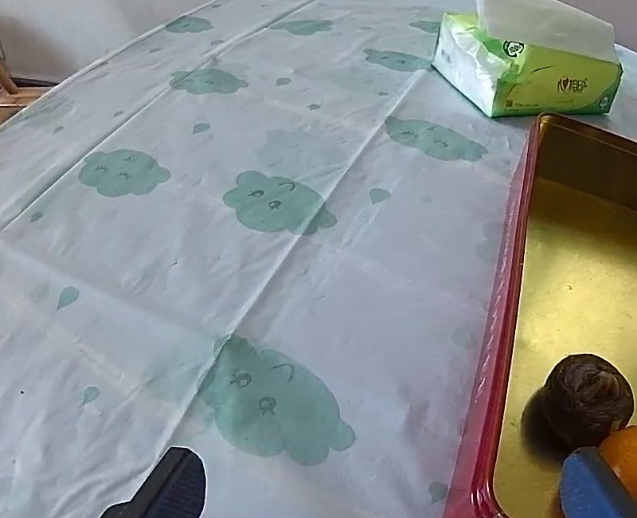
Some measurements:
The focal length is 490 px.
Operator: As seen in the photo, which lies farther from the camera: the point at (29,94) or the point at (454,255)?
Robot: point at (29,94)
Operator: As seen in the photo, which lies farther from the camera: the point at (396,313) or the point at (111,58)?
Robot: point at (111,58)
Operator: As seen in the photo, which lies farther from the camera: the point at (211,23) or the point at (262,93)?
Robot: point at (211,23)
Operator: Work out how far the point at (394,252) is from the camera's viewpoint. (Unit: centimeters) Digits only.
Robot: 24.1
